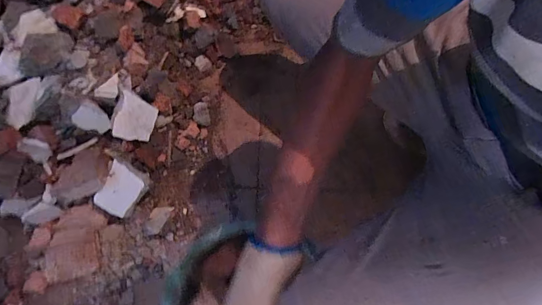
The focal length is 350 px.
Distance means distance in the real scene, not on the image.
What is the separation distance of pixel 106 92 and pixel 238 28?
382 mm

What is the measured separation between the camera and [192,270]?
20.58 inches

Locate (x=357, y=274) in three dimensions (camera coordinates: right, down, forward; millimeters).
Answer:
(79, 110, 314)

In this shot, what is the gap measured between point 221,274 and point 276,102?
491mm

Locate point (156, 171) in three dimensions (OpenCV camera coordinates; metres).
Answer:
(-0.256, 0.043, 0.773)

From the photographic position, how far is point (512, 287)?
0.335 meters

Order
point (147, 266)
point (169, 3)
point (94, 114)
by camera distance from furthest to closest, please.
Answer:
1. point (169, 3)
2. point (147, 266)
3. point (94, 114)

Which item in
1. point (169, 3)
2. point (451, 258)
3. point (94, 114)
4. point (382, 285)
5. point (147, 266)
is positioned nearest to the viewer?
point (382, 285)

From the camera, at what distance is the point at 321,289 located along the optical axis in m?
0.309

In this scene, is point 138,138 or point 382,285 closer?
point 382,285

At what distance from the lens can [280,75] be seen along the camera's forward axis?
2.815 feet

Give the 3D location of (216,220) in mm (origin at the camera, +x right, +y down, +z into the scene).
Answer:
(-120, 148, 757)

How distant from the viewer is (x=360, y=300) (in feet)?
0.968

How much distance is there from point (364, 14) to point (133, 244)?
2.082ft

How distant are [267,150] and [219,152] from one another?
120 millimetres

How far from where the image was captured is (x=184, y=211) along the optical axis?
0.764 meters

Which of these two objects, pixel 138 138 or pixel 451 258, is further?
pixel 138 138

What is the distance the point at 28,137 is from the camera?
68.3cm

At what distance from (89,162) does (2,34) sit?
29.4cm

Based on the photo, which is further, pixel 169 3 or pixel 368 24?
pixel 169 3

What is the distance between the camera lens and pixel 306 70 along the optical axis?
0.863 m

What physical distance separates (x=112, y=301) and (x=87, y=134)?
1.100 ft

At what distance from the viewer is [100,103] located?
27.37 inches
